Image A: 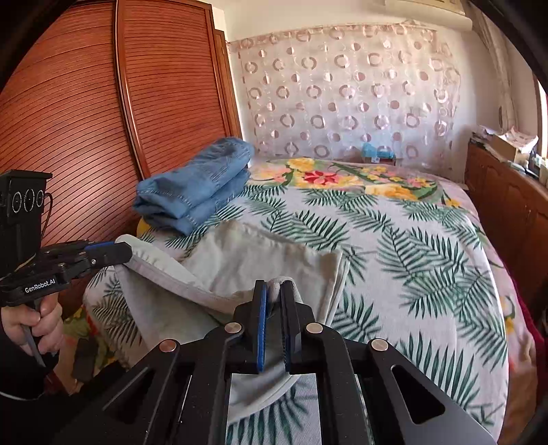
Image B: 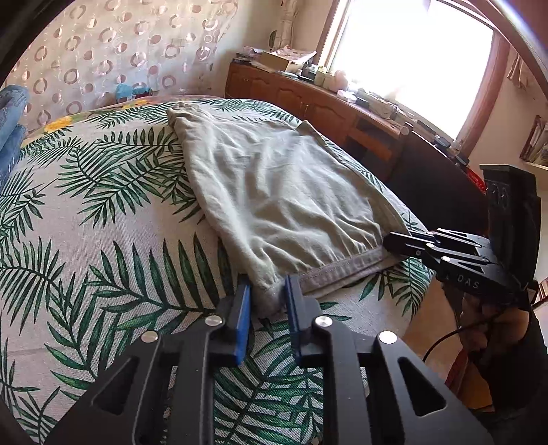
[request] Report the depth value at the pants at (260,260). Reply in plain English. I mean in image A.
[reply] Seen from the camera, the pants at (260,260) lies at a depth of 25.8 cm.
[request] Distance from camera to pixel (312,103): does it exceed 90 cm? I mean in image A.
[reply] Yes
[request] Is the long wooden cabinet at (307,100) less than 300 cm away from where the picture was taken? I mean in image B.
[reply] Yes
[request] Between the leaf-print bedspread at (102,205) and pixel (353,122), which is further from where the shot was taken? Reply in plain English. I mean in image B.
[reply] As for pixel (353,122) and the leaf-print bedspread at (102,205), the farther away is pixel (353,122).
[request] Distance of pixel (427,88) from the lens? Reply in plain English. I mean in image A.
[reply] Pixel (427,88) sits 115.6 cm from the camera.
